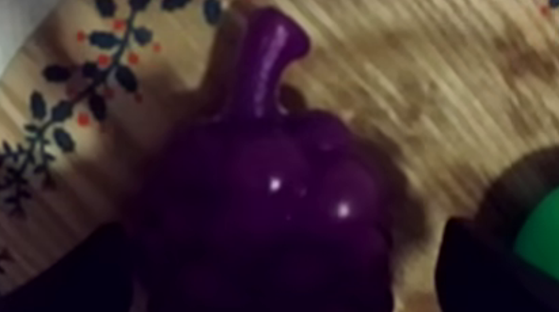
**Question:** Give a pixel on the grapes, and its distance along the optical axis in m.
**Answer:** 272,212, 0.11 meters

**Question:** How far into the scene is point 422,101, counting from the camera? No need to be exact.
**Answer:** 0.16 meters

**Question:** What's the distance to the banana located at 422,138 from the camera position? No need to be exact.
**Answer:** banana not visible

